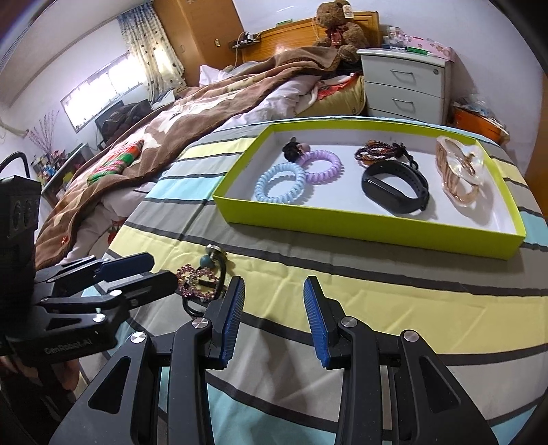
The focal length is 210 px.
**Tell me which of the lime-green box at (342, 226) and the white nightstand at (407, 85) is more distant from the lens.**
the white nightstand

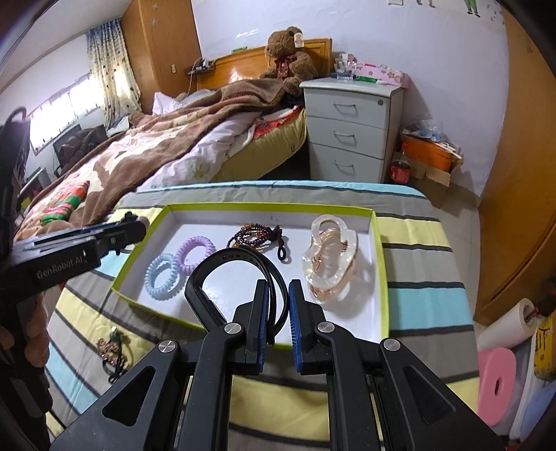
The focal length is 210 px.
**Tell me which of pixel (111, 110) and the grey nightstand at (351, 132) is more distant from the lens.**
pixel (111, 110)

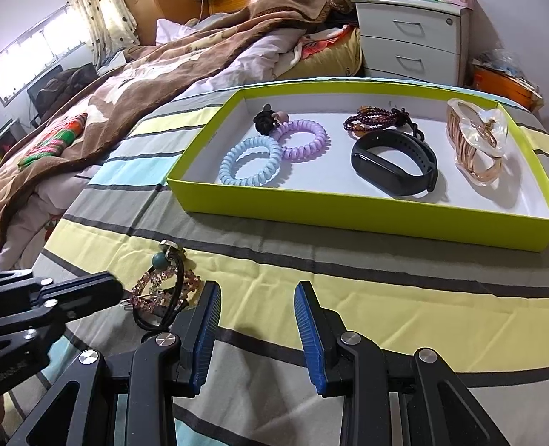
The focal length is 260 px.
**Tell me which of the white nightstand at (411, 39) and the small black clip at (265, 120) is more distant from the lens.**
the white nightstand

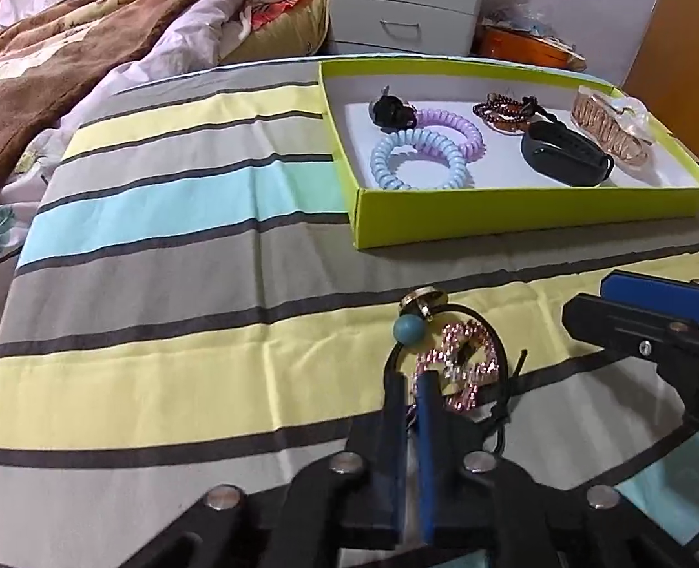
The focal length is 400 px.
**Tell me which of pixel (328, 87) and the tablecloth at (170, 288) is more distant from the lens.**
pixel (328, 87)

